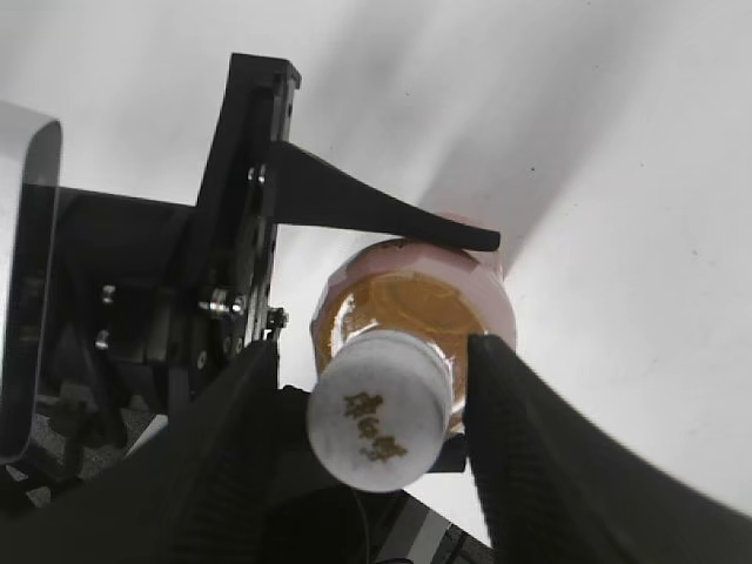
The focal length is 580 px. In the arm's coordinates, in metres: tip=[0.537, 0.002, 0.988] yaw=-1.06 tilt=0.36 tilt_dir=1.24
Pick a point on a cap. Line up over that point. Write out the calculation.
Cap: at (378, 424)
Spot straight below the gripper: (373, 381)
Offset right in the image ≈ 0.002 m
Offset up in the image ≈ -0.007 m
Image right, in the arm's axes = (cos(yaw), sin(yaw)) = (cos(-1.06), sin(-1.06)) = (0.489, -0.872)
Image up, in the arm's axes = (-sin(yaw), cos(yaw)) = (0.872, 0.489)
Move = offset right * image right + offset up * image up = 0.002 * (0.489, -0.872) + (-0.007) * (0.872, 0.489) = (-0.005, -0.005) m
Target = tip + move = (0.537, 0.002) + (-0.005, -0.005) = (0.532, -0.003) m
Length of the move = sqrt((-0.005)^2 + (-0.005)^2) = 0.007 m
Already lined up (within 0.02 m)? 0.007 < 0.02, so yes
